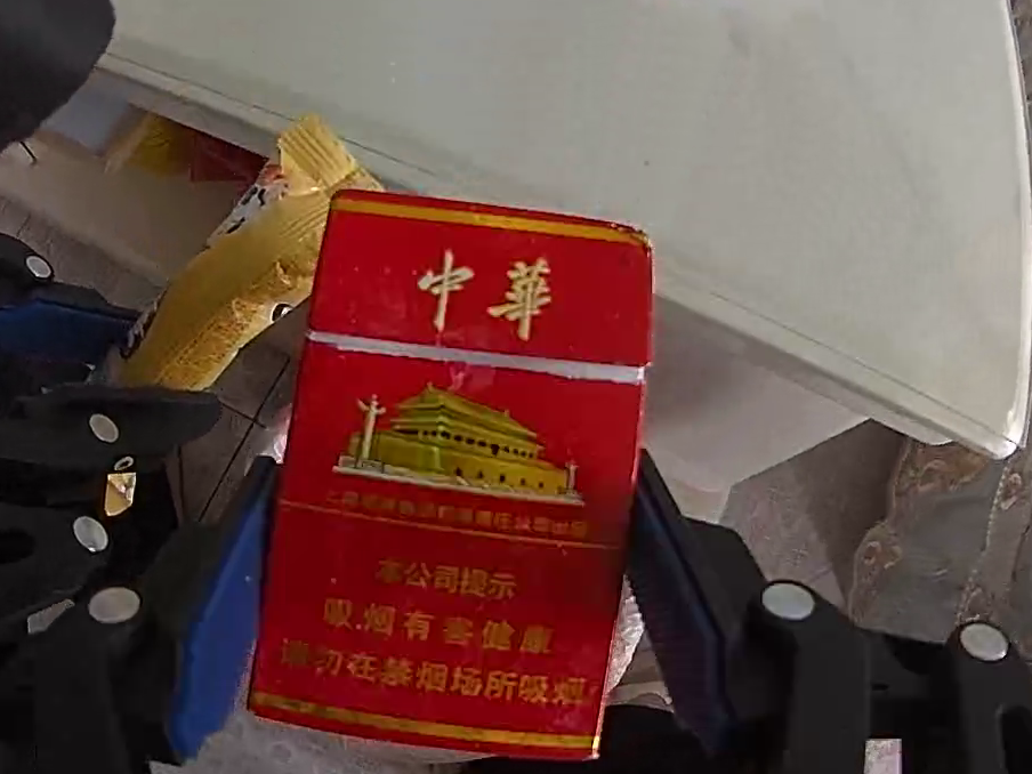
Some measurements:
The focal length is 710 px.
The red cigarette pack measures 5.4 centimetres across.
Measured from the camera, the red cigarette pack is 10.0 centimetres away.
The picture puts the patterned cloth seen at 983,539 at a depth of 35.9 centimetres.
